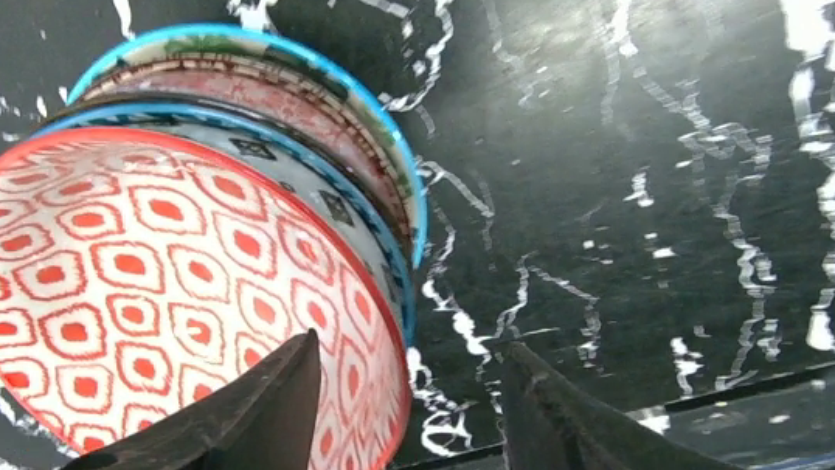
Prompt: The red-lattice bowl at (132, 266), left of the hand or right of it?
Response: left

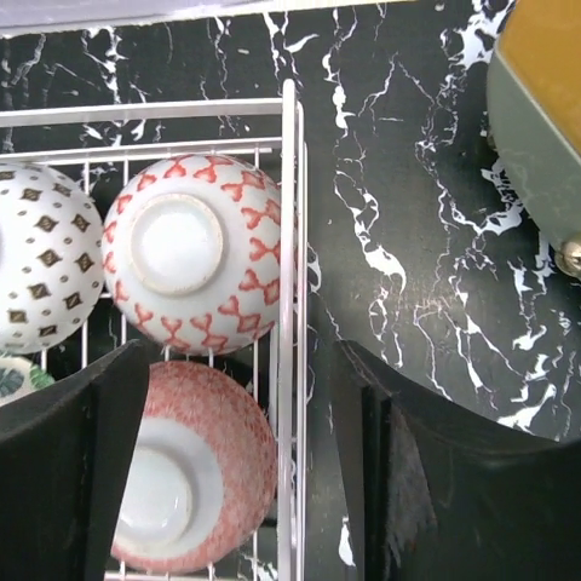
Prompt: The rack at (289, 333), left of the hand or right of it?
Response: right

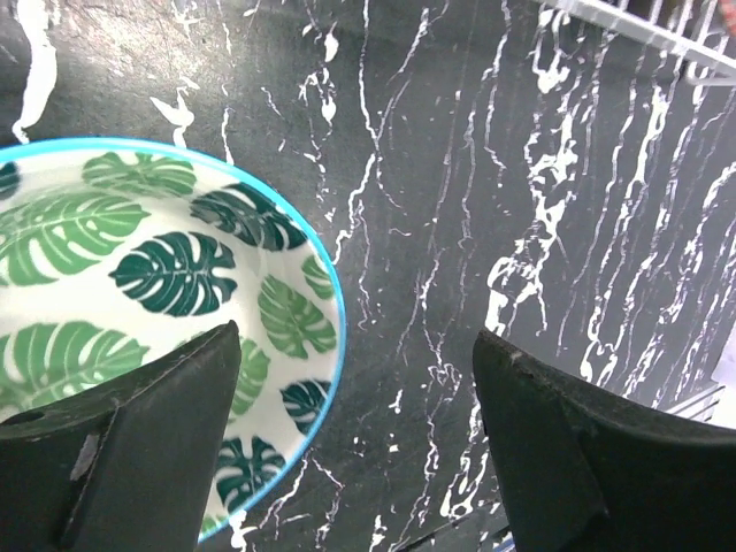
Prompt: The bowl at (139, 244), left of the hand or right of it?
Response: left

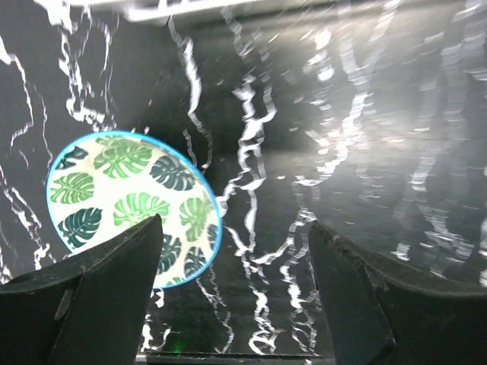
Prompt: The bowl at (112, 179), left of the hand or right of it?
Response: left

